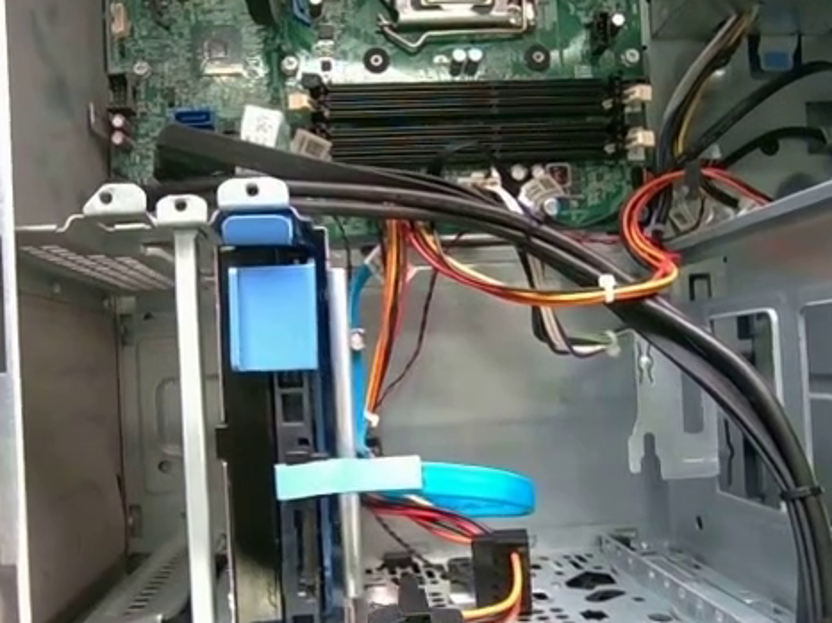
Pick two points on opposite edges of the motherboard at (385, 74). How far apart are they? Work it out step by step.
Real span ≈ 24.3 cm
Endpoints: (109, 74), (643, 74)
Apparent span = 643 - 109 = 534 px
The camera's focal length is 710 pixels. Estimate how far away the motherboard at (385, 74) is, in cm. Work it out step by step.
Distance = focal length × real span / apparent span = 710 × 24.3 / 534 = 32.3 cm
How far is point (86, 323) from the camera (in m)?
0.284
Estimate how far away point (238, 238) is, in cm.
17.4
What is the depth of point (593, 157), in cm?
32.6
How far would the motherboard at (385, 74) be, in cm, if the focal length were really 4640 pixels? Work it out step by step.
Distance = focal length × real span / apparent span = 4640 × 24.3 / 534 = 211.1 cm
